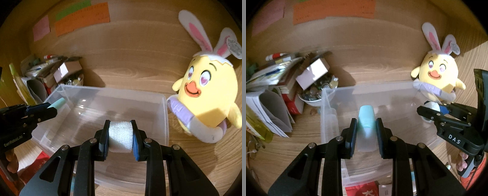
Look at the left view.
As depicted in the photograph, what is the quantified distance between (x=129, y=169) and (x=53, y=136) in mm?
200

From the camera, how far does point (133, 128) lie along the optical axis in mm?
97

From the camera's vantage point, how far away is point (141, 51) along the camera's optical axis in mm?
215

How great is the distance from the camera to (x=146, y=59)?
8.92 inches

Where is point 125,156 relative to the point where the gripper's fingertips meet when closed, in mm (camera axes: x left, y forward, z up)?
(-10, 26, -73)

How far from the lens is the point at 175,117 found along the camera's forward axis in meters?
0.21

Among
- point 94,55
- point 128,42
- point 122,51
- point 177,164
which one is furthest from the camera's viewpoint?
point 94,55

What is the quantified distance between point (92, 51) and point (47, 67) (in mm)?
150

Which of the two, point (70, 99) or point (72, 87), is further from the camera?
point (70, 99)

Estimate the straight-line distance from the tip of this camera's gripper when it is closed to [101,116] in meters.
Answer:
0.11

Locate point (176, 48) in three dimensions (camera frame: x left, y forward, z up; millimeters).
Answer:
(-144, 177, 130)

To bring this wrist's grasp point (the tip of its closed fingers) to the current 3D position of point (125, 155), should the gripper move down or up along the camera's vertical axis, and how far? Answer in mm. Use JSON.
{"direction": "down", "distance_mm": 71}

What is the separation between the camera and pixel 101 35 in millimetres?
206

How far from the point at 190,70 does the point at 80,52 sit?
30.6 cm

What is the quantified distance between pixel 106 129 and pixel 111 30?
232mm

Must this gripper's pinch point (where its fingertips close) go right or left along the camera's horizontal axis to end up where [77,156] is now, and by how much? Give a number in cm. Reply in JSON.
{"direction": "left", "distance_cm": 3.5}

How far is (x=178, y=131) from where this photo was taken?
0.18 metres

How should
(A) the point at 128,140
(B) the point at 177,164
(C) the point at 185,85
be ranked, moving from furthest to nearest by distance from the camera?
(C) the point at 185,85, (A) the point at 128,140, (B) the point at 177,164

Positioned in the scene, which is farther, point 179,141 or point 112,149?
point 179,141

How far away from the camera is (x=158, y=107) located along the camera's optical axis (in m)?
0.18

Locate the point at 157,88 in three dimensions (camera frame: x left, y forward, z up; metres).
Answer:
(-0.121, 0.276, 0.035)

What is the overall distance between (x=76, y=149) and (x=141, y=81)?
0.836ft

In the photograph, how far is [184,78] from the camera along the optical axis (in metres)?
0.17

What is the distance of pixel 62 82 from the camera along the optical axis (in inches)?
9.97

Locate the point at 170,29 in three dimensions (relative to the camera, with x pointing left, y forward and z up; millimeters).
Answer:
(-121, 149, 169)

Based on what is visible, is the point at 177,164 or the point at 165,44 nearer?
the point at 177,164

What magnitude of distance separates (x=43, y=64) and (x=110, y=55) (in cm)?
22.6
